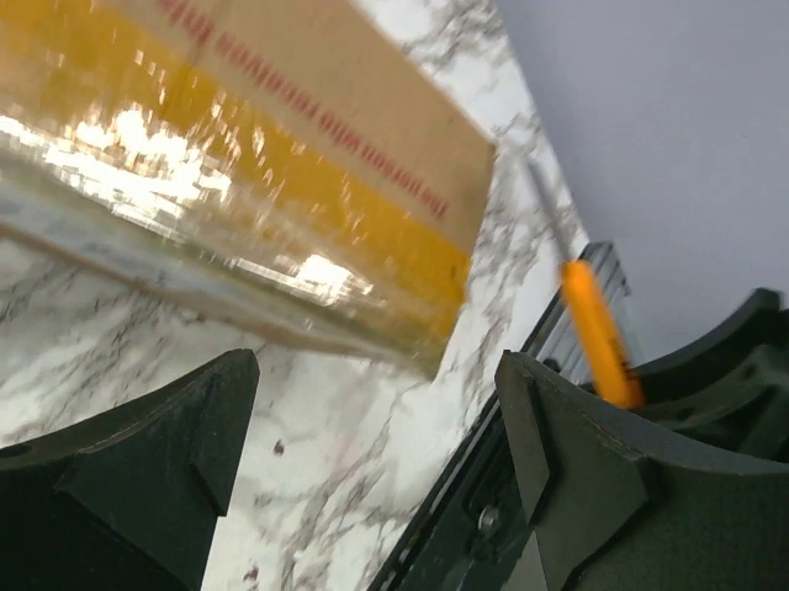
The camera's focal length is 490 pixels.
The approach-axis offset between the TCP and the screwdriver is 1.5 inches.
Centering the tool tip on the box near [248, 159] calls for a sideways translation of 1.7 inches left.
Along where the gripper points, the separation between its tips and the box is 2.3 inches.
